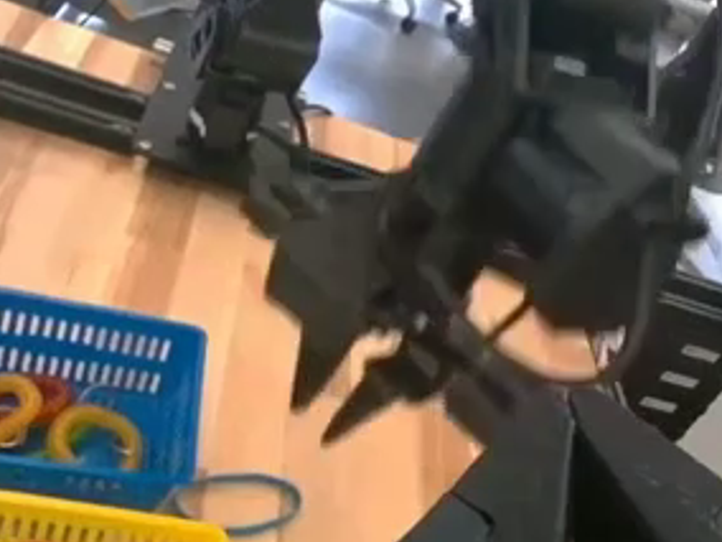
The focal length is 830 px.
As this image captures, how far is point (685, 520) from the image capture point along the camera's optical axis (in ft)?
0.213

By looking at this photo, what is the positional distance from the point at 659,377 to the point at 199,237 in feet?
1.691

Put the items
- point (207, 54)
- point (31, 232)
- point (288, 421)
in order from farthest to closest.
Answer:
point (207, 54) > point (31, 232) > point (288, 421)

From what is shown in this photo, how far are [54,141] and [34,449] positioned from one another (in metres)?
0.313

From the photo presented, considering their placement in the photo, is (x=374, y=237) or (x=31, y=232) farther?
(x=31, y=232)

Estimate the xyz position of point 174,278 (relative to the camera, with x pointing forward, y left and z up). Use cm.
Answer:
(62.3, 13.0, -0.6)

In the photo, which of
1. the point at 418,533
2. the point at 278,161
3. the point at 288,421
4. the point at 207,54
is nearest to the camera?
the point at 418,533

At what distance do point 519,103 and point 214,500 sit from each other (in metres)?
0.297

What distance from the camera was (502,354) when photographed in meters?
0.378

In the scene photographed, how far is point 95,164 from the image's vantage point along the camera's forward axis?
69.3 centimetres

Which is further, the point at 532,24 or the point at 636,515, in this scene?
the point at 532,24

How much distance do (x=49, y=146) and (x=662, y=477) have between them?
68.2 centimetres

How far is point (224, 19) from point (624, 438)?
62.5 centimetres

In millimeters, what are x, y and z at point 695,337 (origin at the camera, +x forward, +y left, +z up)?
(842, -360, -71)

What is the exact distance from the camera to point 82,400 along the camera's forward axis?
503 millimetres

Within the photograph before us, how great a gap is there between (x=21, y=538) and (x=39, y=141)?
37.9 centimetres

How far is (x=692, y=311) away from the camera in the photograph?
82.5 cm

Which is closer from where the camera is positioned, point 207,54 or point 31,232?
point 31,232

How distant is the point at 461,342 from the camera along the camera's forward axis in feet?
1.230

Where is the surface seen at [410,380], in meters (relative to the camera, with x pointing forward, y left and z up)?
(0.384, -0.024, -0.051)

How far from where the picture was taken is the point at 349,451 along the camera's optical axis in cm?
55.2

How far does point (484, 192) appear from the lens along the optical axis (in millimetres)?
346

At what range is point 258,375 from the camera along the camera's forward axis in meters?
0.576
